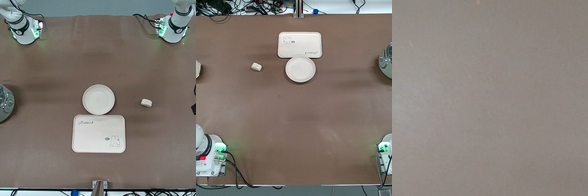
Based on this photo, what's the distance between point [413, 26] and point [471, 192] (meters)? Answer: 0.235 m
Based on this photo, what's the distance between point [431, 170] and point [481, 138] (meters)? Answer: 0.080 m
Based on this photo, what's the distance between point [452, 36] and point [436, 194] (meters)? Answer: 0.212 m
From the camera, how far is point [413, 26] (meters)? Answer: 0.536 m
